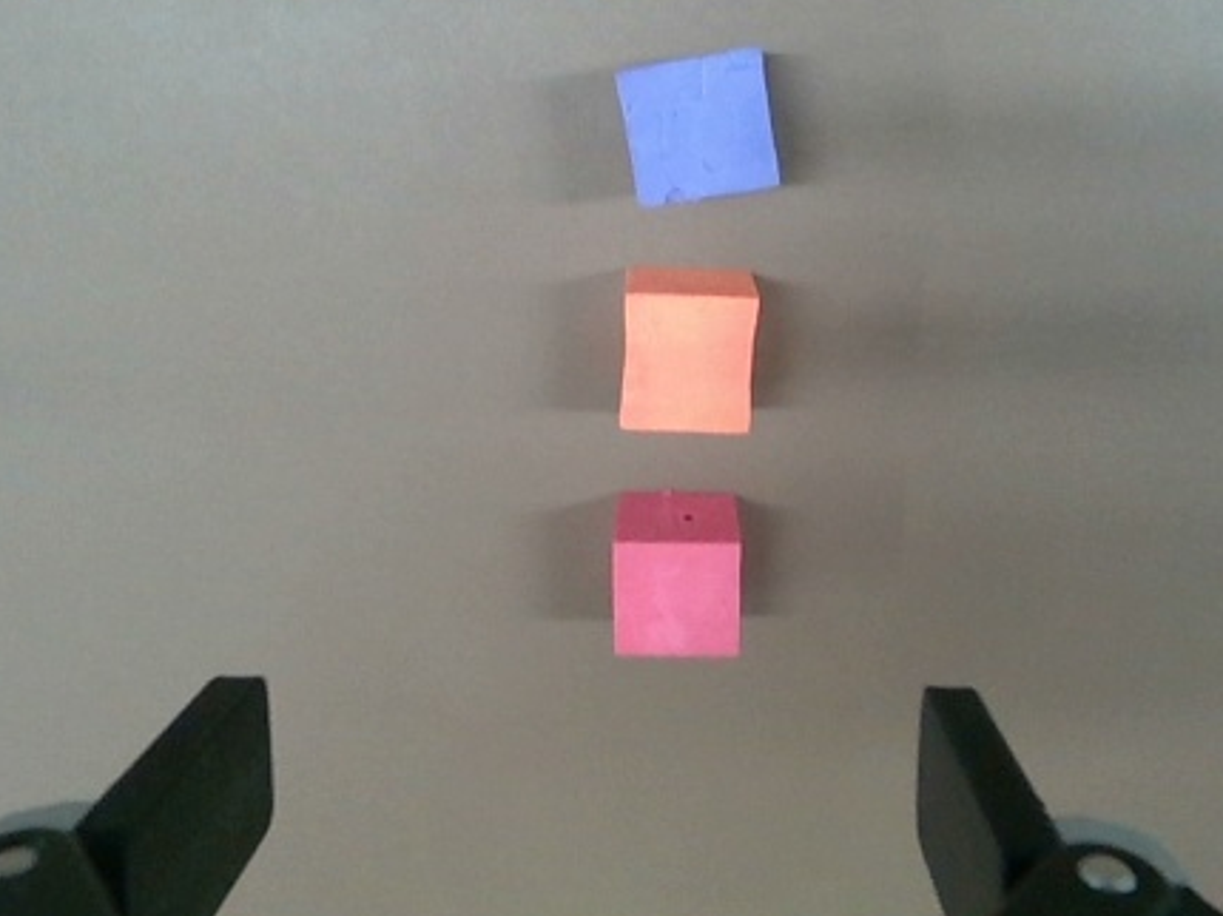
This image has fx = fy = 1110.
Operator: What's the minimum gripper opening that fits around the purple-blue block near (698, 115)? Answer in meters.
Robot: Just about 0.059 m.
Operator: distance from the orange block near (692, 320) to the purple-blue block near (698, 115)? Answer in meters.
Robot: About 0.089 m.
